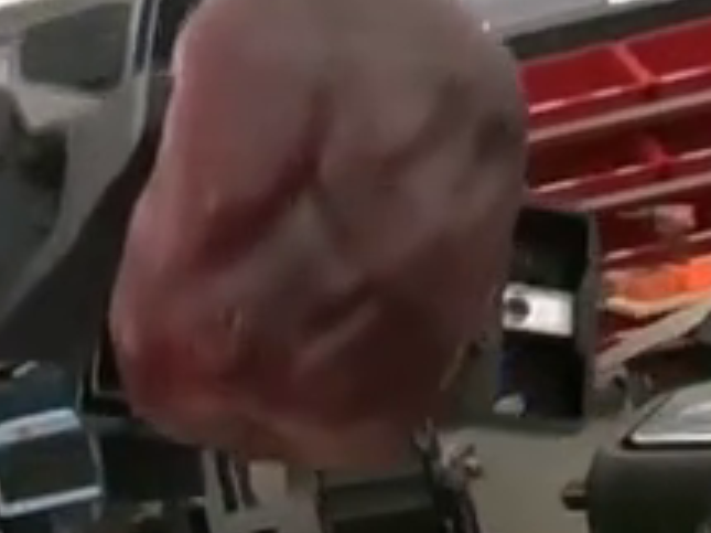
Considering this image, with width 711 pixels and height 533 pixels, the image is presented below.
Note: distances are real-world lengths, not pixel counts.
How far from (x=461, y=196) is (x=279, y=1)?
0.115ft

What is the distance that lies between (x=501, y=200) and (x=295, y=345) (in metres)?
0.034

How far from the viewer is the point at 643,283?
302.9 cm

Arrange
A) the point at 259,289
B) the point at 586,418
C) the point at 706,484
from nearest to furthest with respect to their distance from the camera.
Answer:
1. the point at 259,289
2. the point at 586,418
3. the point at 706,484

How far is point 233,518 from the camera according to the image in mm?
2893

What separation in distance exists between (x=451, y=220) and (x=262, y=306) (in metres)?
0.027

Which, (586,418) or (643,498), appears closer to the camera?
(586,418)

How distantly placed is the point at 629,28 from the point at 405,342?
3973 millimetres

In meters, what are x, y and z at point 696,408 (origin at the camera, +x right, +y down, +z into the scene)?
(0.141, 0.061, 0.475)

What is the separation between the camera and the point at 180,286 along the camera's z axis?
0.142 meters

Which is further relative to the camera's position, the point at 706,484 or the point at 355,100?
the point at 706,484

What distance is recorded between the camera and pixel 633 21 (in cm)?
392.7

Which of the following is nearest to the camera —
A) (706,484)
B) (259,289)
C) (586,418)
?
(259,289)

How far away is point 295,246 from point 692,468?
0.322 meters

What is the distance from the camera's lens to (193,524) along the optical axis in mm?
2872

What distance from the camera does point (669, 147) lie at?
3754mm

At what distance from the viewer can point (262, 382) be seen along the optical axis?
14.2cm

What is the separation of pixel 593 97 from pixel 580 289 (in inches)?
140.74

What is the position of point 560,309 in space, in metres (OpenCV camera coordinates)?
(0.048, 0.011, 0.267)

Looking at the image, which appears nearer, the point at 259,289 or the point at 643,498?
the point at 259,289

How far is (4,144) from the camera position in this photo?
0.722ft

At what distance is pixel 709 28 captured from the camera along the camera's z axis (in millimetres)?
3806

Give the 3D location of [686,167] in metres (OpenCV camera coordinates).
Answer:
(1.057, -0.316, 3.723)
